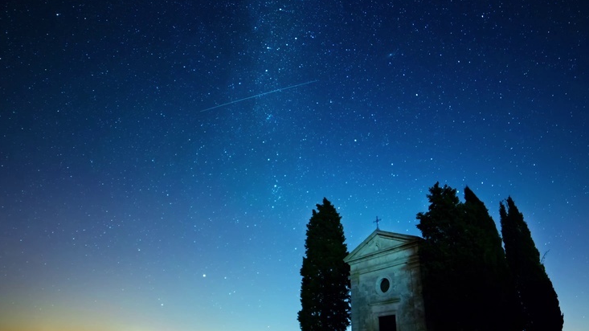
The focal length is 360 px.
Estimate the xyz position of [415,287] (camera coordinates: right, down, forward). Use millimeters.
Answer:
(8012, 8116, 23519)

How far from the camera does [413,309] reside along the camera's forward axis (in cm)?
2318

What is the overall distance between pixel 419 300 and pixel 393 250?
12.2 feet

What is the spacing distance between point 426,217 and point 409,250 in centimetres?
296

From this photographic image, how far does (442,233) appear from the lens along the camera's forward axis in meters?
22.2

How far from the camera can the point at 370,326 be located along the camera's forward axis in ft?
83.3

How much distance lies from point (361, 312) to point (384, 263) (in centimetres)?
395

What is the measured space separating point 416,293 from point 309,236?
11117 mm

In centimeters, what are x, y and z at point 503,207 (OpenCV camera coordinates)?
(1528, 326, 2570)

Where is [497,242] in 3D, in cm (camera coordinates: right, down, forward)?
(1442, 559, 2499)

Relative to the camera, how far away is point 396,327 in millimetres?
23799

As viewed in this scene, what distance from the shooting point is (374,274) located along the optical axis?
26392 millimetres

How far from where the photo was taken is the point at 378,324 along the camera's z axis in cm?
2505

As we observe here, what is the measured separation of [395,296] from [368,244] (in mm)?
4196

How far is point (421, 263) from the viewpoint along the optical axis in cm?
2336

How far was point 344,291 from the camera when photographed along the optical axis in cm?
2970

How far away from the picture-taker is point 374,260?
87.1 ft
